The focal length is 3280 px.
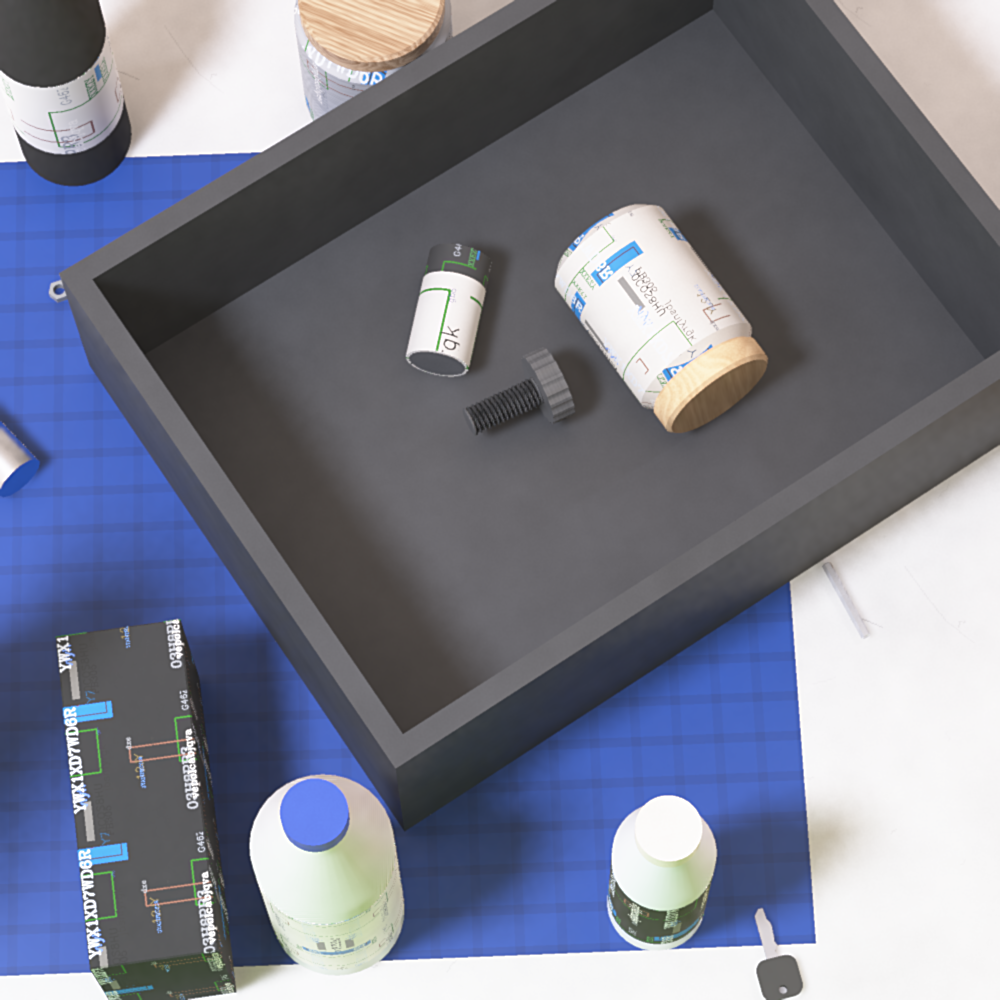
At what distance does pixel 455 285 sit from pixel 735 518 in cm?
18.7

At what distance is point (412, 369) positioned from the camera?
67.06 inches

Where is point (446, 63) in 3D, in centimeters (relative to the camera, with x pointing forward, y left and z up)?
(163.3, 2.7, 21.8)

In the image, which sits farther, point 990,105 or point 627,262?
point 990,105

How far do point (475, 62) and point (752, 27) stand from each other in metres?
0.172

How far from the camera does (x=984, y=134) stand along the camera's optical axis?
1750mm

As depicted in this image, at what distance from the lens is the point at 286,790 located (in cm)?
148.1

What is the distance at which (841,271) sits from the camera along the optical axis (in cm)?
172.0

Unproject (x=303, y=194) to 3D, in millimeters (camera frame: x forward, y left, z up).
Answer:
(1658, 99, 155)

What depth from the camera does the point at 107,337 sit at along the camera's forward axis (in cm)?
158.4

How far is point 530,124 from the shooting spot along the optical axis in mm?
1751

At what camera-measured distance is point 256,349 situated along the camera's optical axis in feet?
5.603

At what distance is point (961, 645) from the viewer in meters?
1.654

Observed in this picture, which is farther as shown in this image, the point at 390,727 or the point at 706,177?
the point at 706,177

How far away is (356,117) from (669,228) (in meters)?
0.171

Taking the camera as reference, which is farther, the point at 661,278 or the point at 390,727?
the point at 661,278

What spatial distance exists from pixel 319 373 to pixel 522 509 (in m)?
0.130
